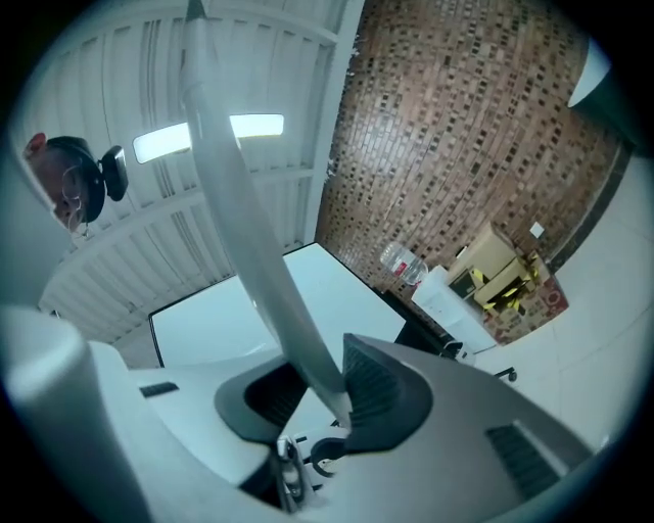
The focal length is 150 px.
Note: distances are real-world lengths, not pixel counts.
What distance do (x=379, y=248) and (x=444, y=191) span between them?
925mm

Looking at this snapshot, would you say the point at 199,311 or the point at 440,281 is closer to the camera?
the point at 199,311

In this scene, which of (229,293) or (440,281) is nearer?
(229,293)

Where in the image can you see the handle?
(230,173)

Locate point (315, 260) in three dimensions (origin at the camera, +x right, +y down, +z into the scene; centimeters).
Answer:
(-7.5, 2.7, 109.4)

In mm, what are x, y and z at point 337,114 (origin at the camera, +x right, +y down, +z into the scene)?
(133, -1568, 1331)

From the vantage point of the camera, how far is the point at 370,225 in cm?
172.8

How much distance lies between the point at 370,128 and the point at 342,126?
35.0cm

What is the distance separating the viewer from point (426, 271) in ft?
3.975

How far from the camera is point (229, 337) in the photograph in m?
0.588

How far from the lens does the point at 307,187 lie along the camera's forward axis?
2.236m

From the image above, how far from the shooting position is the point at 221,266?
2.110 m

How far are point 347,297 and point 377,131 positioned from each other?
1.497m

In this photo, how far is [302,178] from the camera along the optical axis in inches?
85.36

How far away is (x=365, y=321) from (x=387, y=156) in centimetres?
141.3

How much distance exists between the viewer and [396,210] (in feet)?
4.660

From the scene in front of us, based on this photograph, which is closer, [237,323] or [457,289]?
[237,323]

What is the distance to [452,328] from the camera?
103.9 centimetres
